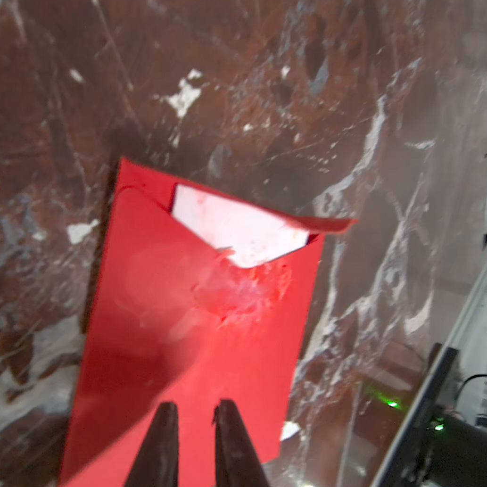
TCP to the red envelope along tool axis (centimetres) = 2.2
planar end effector move to the red envelope (centimetres) = left by 0.1 and up by 1.0
